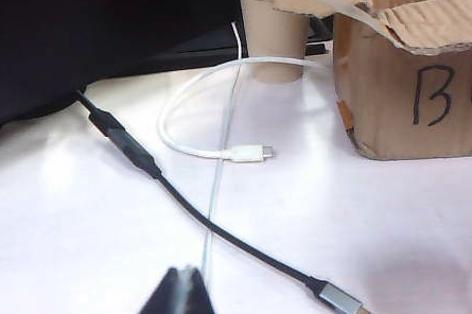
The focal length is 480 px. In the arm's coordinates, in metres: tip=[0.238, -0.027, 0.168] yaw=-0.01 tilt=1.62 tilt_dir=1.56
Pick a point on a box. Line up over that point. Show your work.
Box: pixel (457, 102)
Going straight down, the gripper lands: below the image
Gap right in the image: about 0.163 m
Gap up in the image: about 0.237 m
Image right, in the arm's axes = (cos(yaw), sin(yaw)) = (cos(-0.01), sin(-0.01)) = (1.000, -0.010)
Image up, in the arm's axes = (-sin(yaw), cos(yaw)) = (0.010, 1.000)
Move = gap right * image right + gap up * image up = 0.163 * (1.000, -0.010) + 0.237 * (0.010, 1.000) = (0.165, 0.235) m
Target = tip + move = (0.238, -0.027) + (0.165, 0.235) = (0.403, 0.208) m
Distance to move = sqrt(0.165^2 + 0.235^2) = 0.287 m
Lined up to begin with (within 0.02 m)? 0.287 >= 0.02, so no
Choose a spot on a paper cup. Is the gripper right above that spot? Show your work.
Paper cup: pixel (271, 32)
Going straight down, the gripper lands: below the image
Gap right in the image: about 0.038 m
Gap up in the image: about 0.359 m
Image right, in the arm's axes = (cos(yaw), sin(yaw)) = (cos(-0.01), sin(-0.01)) = (1.000, -0.010)
Image up, in the arm's axes = (-sin(yaw), cos(yaw)) = (0.010, 1.000)
Move = gap right * image right + gap up * image up = 0.038 * (1.000, -0.010) + 0.359 * (0.010, 1.000) = (0.042, 0.359) m
Target = tip + move = (0.238, -0.027) + (0.042, 0.359) = (0.280, 0.332) m
Distance to move = sqrt(0.042^2 + 0.359^2) = 0.361 m
Lined up (within 0.02 m)? 0.361 >= 0.02, so no
